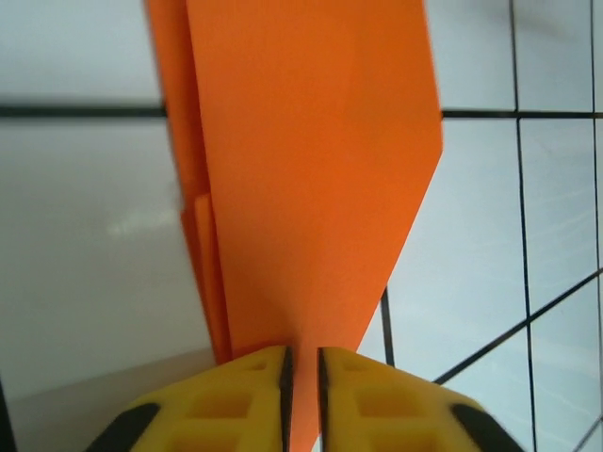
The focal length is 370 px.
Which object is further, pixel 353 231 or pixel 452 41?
pixel 452 41

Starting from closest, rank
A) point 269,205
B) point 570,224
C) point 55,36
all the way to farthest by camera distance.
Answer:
point 55,36 → point 269,205 → point 570,224

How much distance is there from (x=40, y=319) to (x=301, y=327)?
6.0cm

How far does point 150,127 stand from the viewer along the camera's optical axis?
0.260 ft

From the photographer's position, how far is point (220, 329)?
9.0 centimetres

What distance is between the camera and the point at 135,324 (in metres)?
0.079

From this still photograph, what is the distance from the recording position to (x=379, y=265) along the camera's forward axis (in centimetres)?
12.0

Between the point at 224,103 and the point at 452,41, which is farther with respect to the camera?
the point at 452,41

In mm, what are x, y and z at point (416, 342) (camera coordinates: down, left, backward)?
(41, -42, -133)

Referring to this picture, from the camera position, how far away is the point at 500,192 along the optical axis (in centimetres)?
16.5

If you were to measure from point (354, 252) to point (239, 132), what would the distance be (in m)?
0.050

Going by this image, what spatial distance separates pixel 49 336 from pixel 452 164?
5.39 inches

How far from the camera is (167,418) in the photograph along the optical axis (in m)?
0.061

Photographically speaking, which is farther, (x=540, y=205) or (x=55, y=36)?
(x=540, y=205)

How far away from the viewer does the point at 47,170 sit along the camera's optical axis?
0.069 m

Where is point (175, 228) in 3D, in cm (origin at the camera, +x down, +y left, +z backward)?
(0.0, 2.8, -8.3)

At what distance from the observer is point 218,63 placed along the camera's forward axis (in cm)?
8.7

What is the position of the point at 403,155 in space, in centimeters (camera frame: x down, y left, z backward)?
(-2.4, -3.5, -12.6)

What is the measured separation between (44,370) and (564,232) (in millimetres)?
242

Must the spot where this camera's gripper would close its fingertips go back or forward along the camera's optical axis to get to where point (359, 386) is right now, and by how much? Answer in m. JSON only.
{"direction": "back", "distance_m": 0.023}

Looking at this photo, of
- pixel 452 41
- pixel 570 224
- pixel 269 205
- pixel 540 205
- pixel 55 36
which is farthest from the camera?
pixel 570 224

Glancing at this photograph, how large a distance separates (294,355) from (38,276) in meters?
0.063

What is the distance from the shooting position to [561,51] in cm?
19.8

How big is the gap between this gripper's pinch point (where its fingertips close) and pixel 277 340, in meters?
0.010

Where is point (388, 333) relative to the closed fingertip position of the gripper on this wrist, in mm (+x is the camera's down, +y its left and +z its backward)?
(1, -28, -31)

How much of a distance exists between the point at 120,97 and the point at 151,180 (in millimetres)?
18

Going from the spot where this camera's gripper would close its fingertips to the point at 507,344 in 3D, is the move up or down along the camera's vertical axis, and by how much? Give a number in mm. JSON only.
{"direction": "down", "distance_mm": 20}
